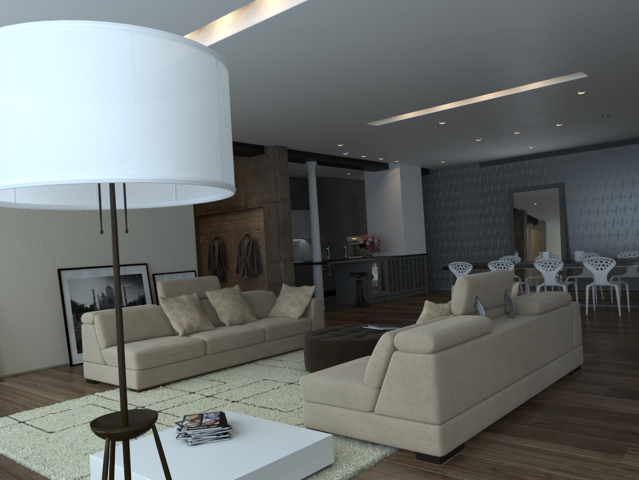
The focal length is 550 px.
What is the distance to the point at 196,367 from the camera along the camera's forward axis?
17.4 feet

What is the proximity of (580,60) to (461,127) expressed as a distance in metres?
3.07

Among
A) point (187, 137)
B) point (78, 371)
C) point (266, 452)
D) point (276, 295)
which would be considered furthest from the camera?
point (276, 295)

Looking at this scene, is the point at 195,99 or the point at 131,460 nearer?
the point at 195,99

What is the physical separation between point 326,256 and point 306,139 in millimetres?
5154

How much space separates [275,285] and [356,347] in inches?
188

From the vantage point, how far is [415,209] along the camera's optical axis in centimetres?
1277

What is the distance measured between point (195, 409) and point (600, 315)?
20.2 feet

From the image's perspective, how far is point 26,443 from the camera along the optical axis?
3645 millimetres

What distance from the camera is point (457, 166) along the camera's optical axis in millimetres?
13430

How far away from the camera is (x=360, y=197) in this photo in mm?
15017

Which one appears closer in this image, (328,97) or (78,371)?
(78,371)

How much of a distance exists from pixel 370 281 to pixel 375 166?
8.53 ft

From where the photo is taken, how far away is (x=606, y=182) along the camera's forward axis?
11.3 m

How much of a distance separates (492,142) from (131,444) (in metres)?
9.14

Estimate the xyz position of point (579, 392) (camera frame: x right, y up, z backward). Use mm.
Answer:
(1937, -1132, -4124)

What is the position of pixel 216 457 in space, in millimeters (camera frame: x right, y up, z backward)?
(-506, -1072, -2727)

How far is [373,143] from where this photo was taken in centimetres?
982

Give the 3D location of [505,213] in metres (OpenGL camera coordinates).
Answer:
(4.25, 0.61, -12.68)

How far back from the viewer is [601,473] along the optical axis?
8.90 feet

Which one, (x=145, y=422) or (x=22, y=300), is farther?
(x=22, y=300)

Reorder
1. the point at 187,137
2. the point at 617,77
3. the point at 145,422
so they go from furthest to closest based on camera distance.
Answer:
the point at 617,77
the point at 145,422
the point at 187,137

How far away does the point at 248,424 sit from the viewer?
322 centimetres
